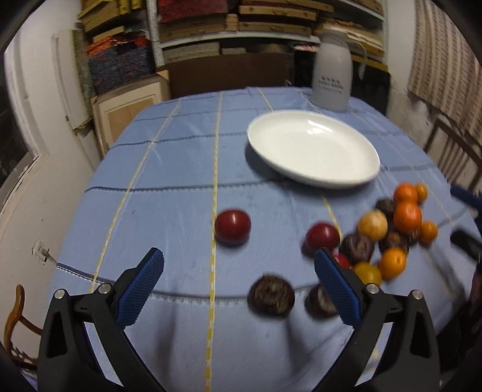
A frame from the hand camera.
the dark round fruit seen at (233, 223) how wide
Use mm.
38
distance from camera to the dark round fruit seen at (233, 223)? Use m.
0.189
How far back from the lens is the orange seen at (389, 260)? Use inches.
5.6
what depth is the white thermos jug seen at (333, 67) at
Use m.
0.413
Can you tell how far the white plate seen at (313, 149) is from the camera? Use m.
0.328
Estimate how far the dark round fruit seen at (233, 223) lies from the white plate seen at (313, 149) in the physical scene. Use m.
0.237
